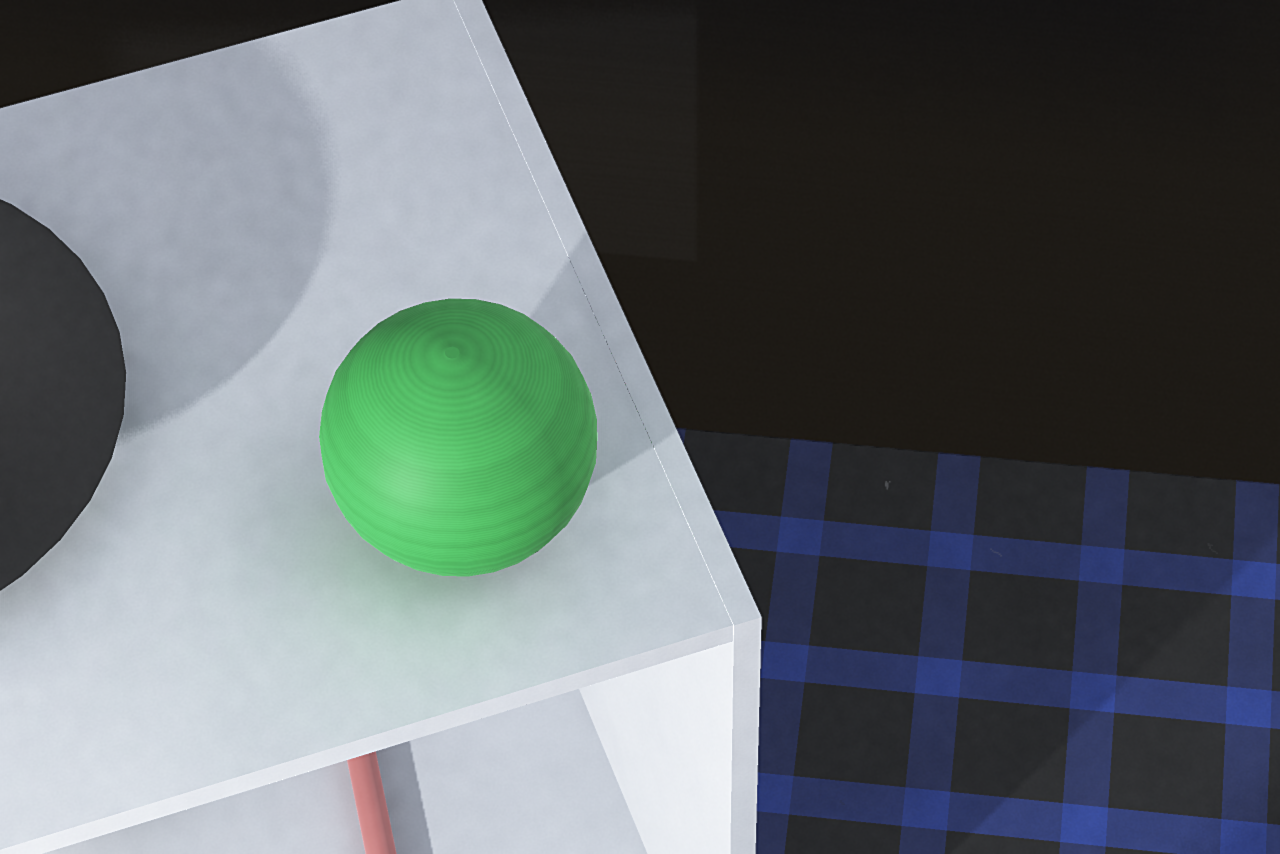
[request] Tell me how far into the scene the spot at pixel column 431, row 672 sits, measured from the camera.
Options: 96.5 cm | 47.3 cm | 196.9 cm | 23.2 cm
[reply] 96.5 cm
[request] Tell me how far into the scene the ball located at column 458, row 437 sits, measured from the camera.
Options: 93.2 cm | 29.9 cm | 52.8 cm
[reply] 93.2 cm
[request] Tell me how far into the scene the spot at pixel column 566, row 722 sits, measured from the camera.
Options: 80.5 cm | 53.5 cm | 121.1 cm
[reply] 121.1 cm
[request] Tell me how far into the scene the spot at pixel column 427, row 629 sits, measured from the camera.
Options: 59.4 cm | 97.3 cm
[reply] 97.3 cm
